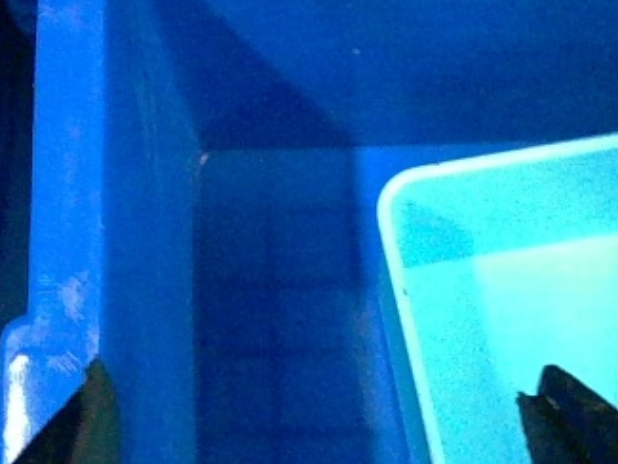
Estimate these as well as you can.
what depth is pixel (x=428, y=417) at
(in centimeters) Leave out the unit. 21.9
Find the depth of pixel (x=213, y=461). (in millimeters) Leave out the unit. 315
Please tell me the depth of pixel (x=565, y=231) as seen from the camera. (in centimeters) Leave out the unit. 32.2
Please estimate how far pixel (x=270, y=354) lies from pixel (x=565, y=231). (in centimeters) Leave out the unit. 13.1
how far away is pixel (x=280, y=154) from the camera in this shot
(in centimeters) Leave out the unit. 34.7
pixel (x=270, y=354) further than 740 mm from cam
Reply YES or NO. NO
